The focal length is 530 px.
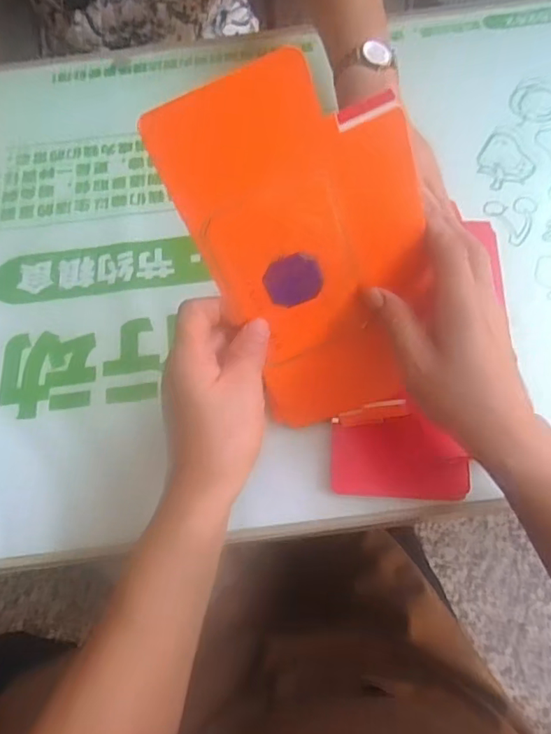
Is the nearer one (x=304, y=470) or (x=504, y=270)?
(x=304, y=470)

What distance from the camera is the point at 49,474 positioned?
0.430 metres

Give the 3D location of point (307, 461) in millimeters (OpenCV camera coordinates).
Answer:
(26, 77, 429)

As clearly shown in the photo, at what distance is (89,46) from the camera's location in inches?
27.09

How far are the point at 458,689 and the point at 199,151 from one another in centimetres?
48.9

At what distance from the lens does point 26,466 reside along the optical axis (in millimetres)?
431

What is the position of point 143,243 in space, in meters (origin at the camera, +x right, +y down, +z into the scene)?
(-0.132, -0.123, 0.522)

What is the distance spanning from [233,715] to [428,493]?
0.229 metres

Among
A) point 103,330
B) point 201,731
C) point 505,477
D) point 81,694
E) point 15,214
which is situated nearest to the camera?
point 81,694

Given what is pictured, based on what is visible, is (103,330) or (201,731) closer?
(201,731)

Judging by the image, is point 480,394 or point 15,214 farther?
point 15,214

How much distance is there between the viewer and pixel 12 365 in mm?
468

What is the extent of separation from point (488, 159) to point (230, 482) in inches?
17.22

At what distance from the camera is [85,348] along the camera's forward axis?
47.6 cm

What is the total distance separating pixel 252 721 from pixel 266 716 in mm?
13

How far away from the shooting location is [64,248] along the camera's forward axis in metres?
0.527

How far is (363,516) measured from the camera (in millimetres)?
419

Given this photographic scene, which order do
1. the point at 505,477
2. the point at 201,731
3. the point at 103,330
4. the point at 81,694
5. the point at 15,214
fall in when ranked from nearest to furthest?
1. the point at 81,694
2. the point at 505,477
3. the point at 201,731
4. the point at 103,330
5. the point at 15,214

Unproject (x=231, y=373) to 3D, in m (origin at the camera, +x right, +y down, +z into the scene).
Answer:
(-0.028, 0.004, 0.338)

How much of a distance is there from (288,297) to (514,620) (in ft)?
3.134

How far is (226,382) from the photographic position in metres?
0.333

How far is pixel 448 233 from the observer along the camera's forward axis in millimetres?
344

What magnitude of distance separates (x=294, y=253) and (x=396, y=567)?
1.287ft
